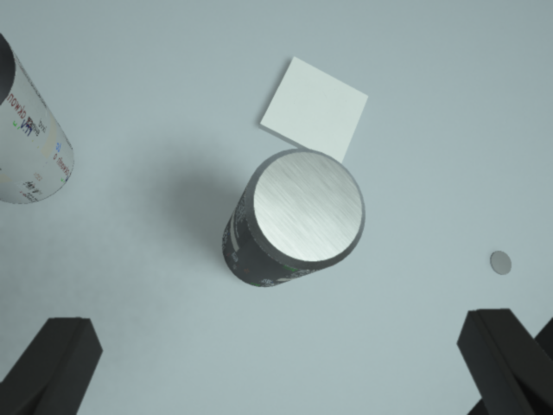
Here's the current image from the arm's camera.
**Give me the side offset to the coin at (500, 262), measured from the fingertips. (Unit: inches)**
right 8.2 inches

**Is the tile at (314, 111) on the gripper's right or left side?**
right

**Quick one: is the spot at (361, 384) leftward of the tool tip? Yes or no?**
no

